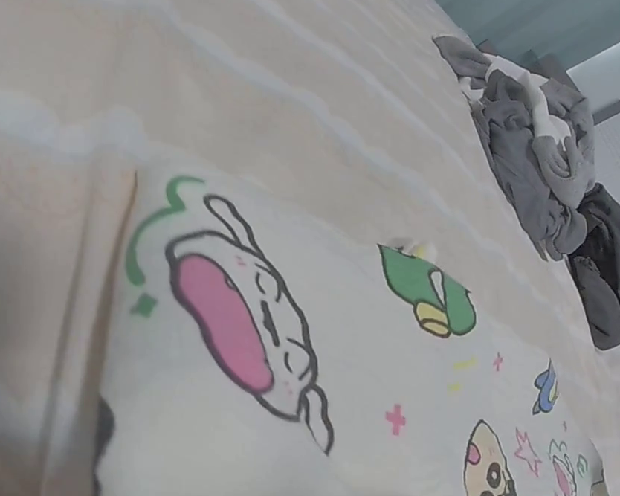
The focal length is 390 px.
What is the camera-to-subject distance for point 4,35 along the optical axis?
9.1cm

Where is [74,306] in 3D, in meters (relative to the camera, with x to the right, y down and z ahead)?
(-0.052, 0.012, 0.075)

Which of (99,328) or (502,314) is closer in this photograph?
(99,328)

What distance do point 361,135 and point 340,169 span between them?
1.75 inches

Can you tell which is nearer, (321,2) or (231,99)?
(231,99)

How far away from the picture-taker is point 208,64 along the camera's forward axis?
0.498 ft

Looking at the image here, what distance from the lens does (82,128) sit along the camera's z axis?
98mm

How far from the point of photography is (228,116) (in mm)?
145

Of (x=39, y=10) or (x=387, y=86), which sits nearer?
(x=39, y=10)

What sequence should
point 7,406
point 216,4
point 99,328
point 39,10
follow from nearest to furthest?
point 7,406 → point 99,328 → point 39,10 → point 216,4

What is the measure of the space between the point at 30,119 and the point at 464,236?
26.5cm

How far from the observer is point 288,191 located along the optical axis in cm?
15.0

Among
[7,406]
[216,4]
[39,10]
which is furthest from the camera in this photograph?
[216,4]

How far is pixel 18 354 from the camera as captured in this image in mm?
61

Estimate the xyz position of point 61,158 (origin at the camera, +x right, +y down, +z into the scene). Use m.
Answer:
(-0.064, -0.027, 0.089)

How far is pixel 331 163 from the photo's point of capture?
0.182 meters

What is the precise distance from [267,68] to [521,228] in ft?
1.301

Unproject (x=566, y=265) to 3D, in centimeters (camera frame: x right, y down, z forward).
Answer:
(45.1, 1.5, 63.1)

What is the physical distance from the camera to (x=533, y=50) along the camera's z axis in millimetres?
1702

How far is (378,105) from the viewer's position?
0.261 m

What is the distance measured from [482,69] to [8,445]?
708mm

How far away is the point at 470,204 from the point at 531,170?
19.7 cm

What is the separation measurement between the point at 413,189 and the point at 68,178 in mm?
197
